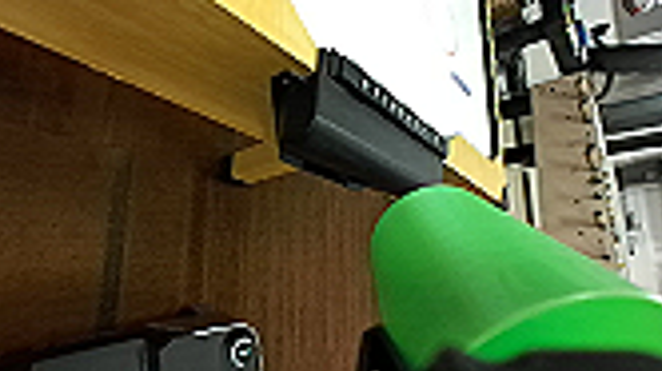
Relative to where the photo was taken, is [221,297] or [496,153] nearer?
[496,153]

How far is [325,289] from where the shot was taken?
1450mm

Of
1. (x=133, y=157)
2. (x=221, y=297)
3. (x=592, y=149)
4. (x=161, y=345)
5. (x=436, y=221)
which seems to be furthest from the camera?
(x=592, y=149)

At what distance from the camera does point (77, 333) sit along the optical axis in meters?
0.796

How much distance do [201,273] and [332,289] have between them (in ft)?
1.988

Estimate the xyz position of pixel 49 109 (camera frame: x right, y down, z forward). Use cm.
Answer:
(-64.0, -17.3, 82.5)

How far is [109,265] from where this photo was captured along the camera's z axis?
86.5 cm

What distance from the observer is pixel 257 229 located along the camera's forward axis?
123.0 cm

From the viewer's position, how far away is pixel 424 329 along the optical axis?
11.1 cm

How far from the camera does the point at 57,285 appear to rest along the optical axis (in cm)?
78.2

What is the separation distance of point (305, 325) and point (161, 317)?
0.557 meters

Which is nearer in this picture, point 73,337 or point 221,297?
point 73,337

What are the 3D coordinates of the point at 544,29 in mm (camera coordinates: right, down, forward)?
(1064, -777, 1812)

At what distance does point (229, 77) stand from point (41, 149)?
75.0 cm

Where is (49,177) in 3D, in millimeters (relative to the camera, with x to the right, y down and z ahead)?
(-624, -18, 804)

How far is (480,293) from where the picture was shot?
0.342 ft

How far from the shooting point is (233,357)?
2.497ft

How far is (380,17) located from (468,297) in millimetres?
398

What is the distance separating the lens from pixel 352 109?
0.321 meters

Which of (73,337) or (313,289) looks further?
(313,289)

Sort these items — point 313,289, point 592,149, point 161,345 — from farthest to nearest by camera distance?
point 592,149, point 313,289, point 161,345

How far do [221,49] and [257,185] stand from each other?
3.326ft

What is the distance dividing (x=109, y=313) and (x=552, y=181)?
2046 mm
